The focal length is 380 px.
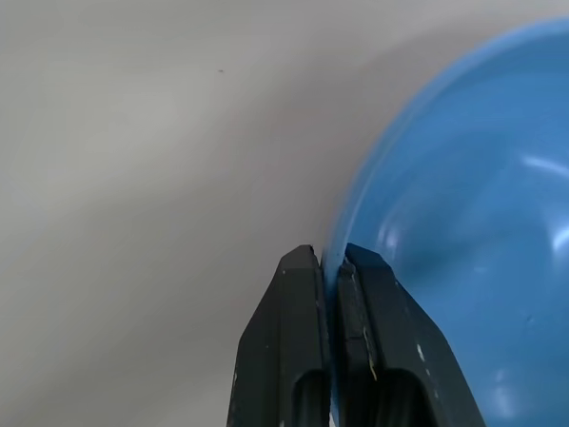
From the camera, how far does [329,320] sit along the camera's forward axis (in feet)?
0.244

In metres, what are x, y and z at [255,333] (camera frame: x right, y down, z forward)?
(-0.005, 0.021, 0.065)

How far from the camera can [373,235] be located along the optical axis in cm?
11.2

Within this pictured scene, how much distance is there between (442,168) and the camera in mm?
112

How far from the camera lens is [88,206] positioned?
12.1 cm

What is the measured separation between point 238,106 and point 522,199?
0.100 metres

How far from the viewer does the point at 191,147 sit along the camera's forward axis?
12.8 cm

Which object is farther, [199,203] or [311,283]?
[199,203]

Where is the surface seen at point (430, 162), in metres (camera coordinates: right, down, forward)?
(0.043, -0.015, 0.110)

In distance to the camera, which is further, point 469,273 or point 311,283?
point 469,273

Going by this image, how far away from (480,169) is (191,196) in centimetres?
9.4

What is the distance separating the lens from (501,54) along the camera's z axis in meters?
0.075

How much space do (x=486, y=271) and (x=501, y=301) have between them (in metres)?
0.013

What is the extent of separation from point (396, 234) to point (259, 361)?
6.8 cm

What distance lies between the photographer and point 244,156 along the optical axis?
13.1 centimetres

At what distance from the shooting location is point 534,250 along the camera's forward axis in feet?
0.410

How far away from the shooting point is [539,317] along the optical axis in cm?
12.7

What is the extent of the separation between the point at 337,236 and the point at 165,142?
75 millimetres

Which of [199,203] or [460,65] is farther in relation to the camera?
[199,203]

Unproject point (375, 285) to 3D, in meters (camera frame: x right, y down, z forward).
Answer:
(0.017, 0.014, 0.071)
